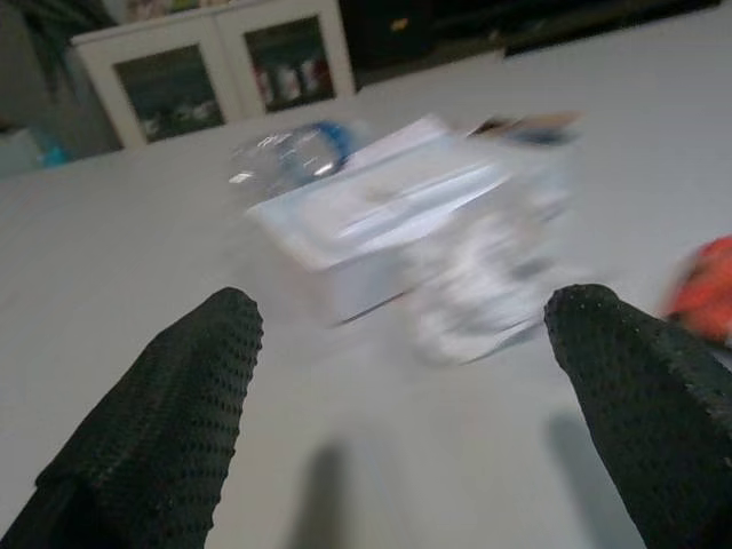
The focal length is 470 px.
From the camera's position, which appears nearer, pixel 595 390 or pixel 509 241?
pixel 595 390

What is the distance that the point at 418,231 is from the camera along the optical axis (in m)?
0.232

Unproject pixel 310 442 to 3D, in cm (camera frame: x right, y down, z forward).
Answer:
(-2.2, 6.1, 17.0)

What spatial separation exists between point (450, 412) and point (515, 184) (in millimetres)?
142

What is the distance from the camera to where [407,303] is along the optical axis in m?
0.212

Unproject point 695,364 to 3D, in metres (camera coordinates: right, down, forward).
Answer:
(0.046, 0.012, 0.065)

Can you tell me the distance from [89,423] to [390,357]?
0.477ft

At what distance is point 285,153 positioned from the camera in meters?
0.329

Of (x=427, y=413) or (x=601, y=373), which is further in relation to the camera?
(x=427, y=413)

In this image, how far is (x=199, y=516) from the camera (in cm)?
6.9

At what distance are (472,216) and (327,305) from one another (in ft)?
0.288

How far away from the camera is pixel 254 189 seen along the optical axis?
0.312 m

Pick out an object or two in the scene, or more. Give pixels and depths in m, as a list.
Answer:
- white box [389, 223]: 0.241 m

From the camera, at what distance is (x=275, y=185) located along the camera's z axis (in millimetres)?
319

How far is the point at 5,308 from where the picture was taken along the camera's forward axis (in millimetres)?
311

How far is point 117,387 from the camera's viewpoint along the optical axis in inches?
2.64

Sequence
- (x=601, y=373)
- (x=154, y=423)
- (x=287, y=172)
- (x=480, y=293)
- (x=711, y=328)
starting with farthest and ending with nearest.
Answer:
(x=287, y=172)
(x=480, y=293)
(x=711, y=328)
(x=601, y=373)
(x=154, y=423)
